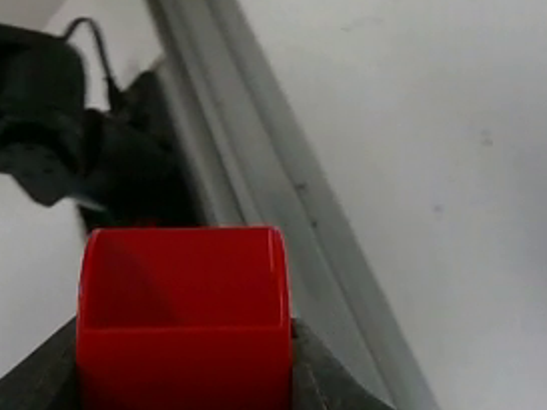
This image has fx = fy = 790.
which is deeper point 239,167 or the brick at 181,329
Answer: Farther: point 239,167
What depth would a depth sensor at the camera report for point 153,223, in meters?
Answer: Around 0.523m.
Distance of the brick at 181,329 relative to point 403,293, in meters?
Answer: Best guess: 0.278m.
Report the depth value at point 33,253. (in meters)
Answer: The depth is 0.644m.
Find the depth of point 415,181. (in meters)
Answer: 0.403m or so.
